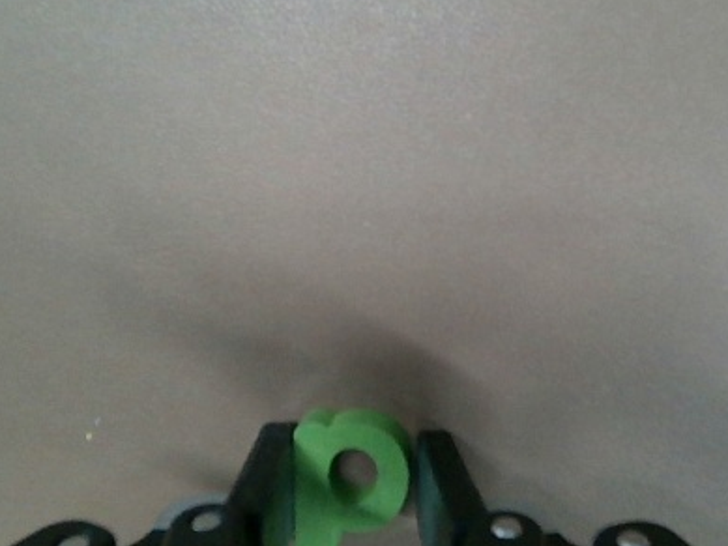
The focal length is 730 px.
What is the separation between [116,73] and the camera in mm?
153

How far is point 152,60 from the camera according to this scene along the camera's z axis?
0.15 metres

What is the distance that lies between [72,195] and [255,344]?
51mm

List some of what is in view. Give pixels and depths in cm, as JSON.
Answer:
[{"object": "green looped letter", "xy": [349, 474], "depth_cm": 15.9}]

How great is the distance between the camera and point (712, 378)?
0.490 feet

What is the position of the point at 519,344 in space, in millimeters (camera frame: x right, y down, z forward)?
(33, 15, 153)

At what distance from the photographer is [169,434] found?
0.17m

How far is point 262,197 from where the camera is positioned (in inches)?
6.05

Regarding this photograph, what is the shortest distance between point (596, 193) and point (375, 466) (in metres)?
0.07

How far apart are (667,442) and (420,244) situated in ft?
0.22

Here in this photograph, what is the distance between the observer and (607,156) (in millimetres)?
144

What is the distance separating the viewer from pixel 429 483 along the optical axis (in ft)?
0.47

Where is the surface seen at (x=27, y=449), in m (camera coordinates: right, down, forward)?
(-0.075, 0.039, 0.170)

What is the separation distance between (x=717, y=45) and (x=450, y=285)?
7.3 cm

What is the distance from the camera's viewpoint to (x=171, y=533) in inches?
4.77
